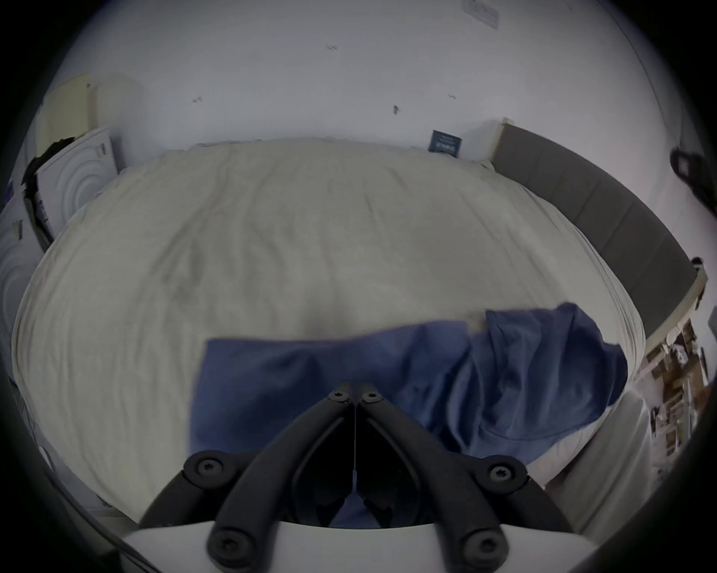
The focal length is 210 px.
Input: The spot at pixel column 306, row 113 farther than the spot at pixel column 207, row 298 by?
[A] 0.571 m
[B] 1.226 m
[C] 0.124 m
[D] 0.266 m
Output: [A]
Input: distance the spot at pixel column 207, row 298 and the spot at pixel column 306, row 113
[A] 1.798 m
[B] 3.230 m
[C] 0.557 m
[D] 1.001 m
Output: [D]
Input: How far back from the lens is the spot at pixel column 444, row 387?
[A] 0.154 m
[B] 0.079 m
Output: [A]
